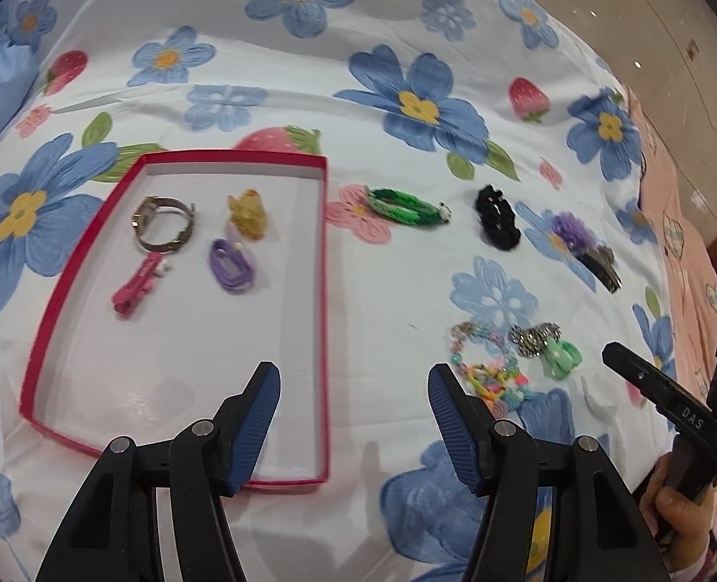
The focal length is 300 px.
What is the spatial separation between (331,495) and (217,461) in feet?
0.356

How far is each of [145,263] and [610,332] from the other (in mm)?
523

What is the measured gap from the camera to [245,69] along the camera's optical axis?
345 millimetres

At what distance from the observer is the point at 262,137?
0.319m

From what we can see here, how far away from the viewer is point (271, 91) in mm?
334

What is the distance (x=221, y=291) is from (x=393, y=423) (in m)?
0.152

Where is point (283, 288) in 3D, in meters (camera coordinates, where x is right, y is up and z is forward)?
(-0.056, 0.002, 0.222)

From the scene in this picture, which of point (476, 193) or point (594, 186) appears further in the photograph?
point (594, 186)

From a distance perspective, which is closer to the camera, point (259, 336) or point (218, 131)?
point (259, 336)

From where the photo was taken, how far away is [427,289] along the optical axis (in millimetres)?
256

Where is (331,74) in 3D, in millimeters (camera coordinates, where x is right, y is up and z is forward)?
(-42, 348, 397)

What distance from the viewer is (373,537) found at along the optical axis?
0.131 m

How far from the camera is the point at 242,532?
0.372 feet

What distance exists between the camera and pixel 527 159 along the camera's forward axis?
48.5 cm

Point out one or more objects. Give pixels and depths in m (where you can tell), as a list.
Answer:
- pink clip (139, 284): 0.182 m
- red tray (327, 312)
- beaded bracelet (485, 369)

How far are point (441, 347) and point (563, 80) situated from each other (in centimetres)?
69.5

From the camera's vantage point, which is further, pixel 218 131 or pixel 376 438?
pixel 218 131

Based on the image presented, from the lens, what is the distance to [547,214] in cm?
41.6
